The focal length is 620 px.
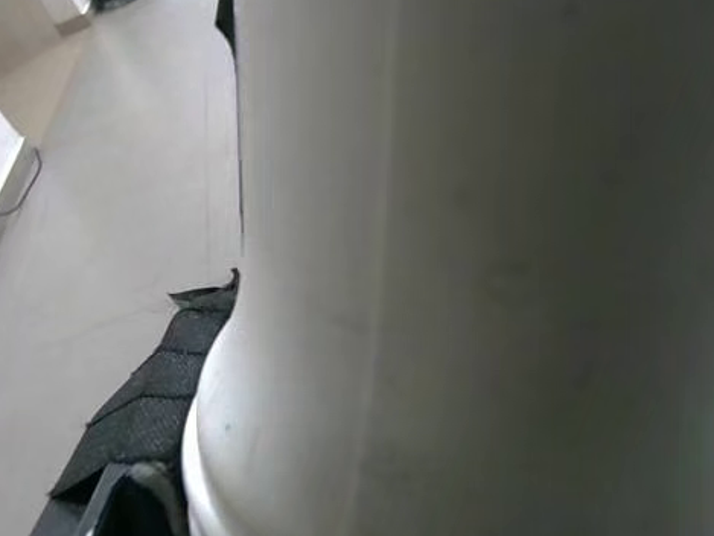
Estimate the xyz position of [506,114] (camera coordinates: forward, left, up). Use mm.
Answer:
(51, -12, 13)

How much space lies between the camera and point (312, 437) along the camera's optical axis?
0.207 feet

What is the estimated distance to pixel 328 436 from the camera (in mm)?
62

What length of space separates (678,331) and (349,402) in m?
0.032

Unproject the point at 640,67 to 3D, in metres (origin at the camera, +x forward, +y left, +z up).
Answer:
(0.050, -0.024, 0.017)

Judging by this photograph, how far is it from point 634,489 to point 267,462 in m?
0.037

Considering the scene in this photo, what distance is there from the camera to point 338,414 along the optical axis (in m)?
0.062

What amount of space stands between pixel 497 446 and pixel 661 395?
0.017 m

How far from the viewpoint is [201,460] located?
2.69 inches

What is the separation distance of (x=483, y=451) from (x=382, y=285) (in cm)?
1.9

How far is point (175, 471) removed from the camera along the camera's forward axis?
2.66 inches

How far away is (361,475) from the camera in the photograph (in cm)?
6.2

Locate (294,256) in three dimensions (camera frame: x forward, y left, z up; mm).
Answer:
(62, 6, 1)

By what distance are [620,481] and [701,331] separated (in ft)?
0.055

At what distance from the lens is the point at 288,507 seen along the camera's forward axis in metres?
0.064

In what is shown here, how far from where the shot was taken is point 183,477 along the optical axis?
0.222 ft

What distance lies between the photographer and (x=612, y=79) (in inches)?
1.96

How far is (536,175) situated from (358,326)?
0.071 ft
